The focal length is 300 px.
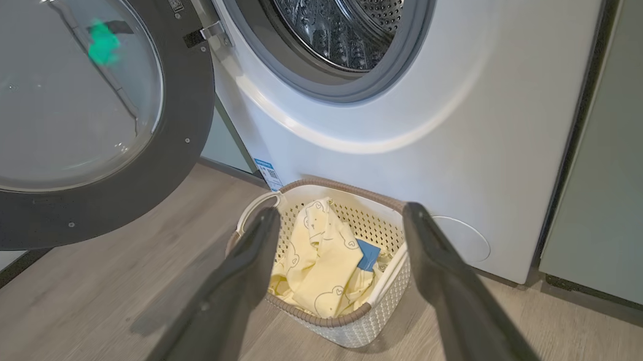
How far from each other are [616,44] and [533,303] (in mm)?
408

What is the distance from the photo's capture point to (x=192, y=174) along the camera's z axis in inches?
44.11

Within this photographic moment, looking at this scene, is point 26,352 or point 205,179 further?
point 205,179

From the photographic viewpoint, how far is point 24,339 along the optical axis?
2.417 feet

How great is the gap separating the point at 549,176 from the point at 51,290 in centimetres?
118.7

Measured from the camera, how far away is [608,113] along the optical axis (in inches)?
8.90

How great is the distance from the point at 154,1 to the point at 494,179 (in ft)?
1.71

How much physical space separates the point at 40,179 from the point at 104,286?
1.655 feet

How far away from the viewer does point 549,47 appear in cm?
22.3

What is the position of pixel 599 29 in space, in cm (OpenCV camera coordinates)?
(21.1, -11.5, 20.0)

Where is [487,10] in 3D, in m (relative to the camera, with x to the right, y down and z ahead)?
(0.142, -0.147, 0.240)

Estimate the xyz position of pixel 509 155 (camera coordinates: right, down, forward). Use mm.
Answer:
(206, -27, 311)

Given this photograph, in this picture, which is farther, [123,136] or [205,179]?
[205,179]

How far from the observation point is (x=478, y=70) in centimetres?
27.4

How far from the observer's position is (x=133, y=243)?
903mm

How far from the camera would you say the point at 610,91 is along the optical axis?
8.47 inches

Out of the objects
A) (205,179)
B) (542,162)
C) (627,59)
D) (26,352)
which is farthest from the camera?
(205,179)

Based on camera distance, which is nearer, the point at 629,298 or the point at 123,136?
the point at 629,298

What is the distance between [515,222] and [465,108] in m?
0.17

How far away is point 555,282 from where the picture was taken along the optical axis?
43.4cm

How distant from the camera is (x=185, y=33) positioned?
0.46m

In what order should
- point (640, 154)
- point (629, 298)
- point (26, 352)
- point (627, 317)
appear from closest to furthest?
point (640, 154) → point (629, 298) → point (627, 317) → point (26, 352)

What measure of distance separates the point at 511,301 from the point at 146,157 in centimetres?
62.8
